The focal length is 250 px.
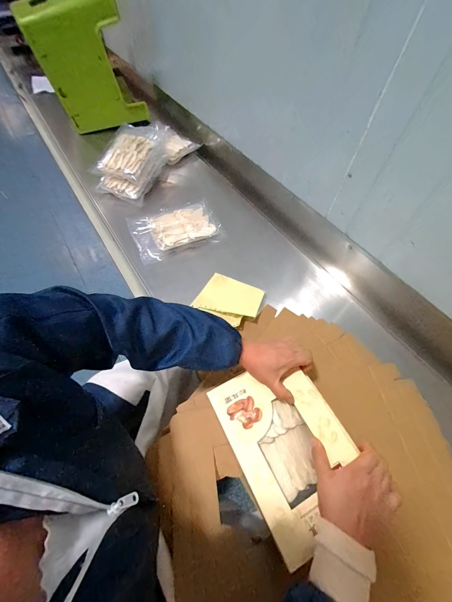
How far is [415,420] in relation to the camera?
485 mm

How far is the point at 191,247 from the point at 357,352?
48.6cm

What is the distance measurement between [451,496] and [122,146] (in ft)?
3.71

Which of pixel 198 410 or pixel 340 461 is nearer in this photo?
pixel 340 461

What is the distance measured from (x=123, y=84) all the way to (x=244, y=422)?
1763 mm

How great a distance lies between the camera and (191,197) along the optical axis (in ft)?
2.57

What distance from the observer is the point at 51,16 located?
2.573ft

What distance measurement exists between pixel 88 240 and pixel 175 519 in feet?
3.63

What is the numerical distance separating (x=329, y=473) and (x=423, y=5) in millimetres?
654

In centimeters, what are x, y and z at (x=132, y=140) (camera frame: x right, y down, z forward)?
(-29.4, -50.4, 78.1)

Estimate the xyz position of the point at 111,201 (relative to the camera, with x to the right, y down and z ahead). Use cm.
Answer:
(-36.5, -31.7, 79.1)

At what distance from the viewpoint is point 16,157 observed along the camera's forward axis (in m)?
1.03

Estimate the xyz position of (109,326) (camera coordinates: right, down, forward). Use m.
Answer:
(-0.167, 0.036, 0.356)

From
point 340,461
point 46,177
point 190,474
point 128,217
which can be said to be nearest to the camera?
point 340,461

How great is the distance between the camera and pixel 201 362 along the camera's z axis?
0.41 meters

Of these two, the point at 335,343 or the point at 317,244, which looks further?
the point at 317,244

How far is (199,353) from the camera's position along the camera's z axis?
39.9 centimetres

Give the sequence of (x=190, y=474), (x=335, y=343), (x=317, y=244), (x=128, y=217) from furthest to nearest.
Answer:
(x=317, y=244), (x=128, y=217), (x=335, y=343), (x=190, y=474)

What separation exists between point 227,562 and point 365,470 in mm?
240

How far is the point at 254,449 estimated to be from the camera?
395 mm

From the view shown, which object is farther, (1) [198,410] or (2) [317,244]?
(2) [317,244]

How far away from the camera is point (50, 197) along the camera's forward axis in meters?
1.06

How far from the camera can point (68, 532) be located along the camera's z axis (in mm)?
214
